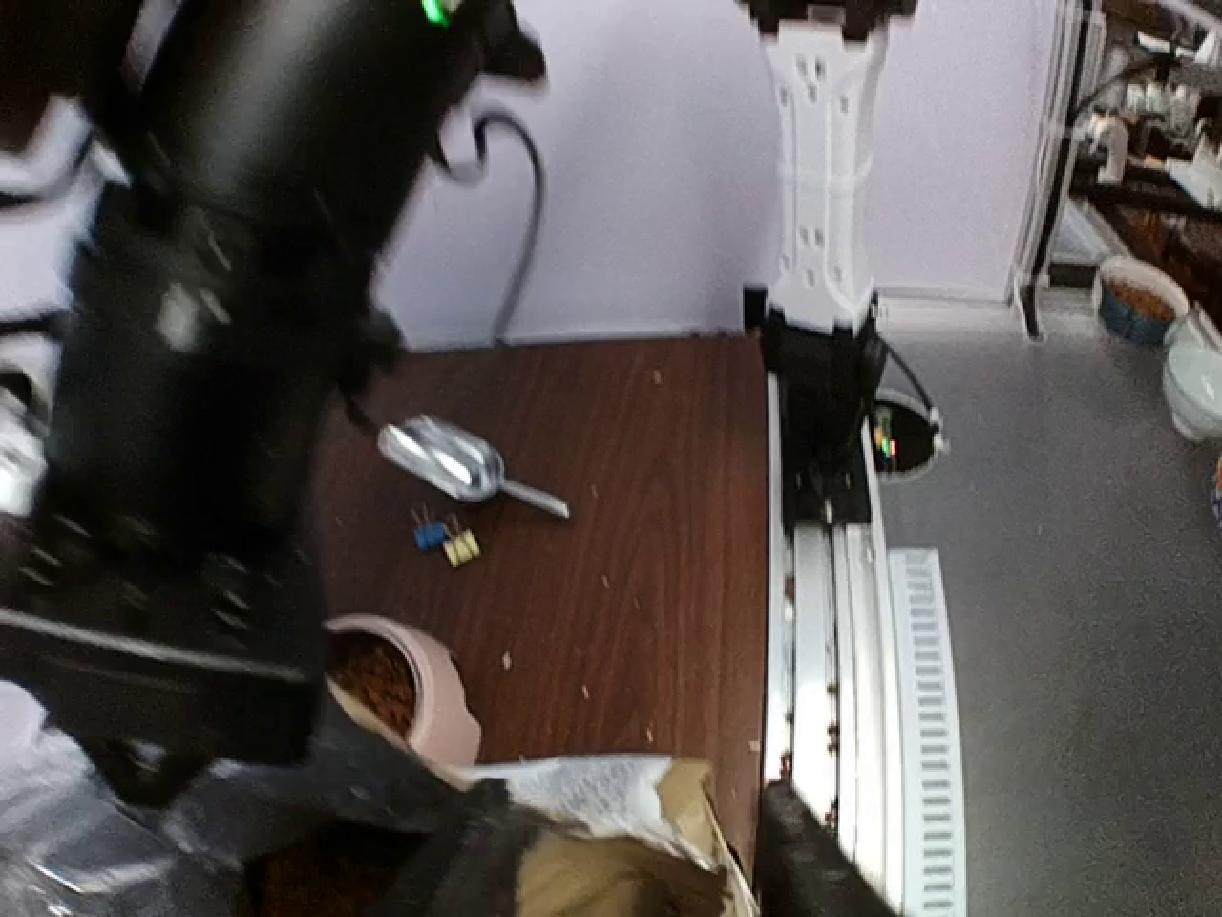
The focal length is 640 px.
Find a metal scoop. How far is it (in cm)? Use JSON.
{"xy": [434, 449], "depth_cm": 51.9}
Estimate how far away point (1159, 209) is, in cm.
74.4
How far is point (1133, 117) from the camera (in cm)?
68.9
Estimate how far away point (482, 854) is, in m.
0.07
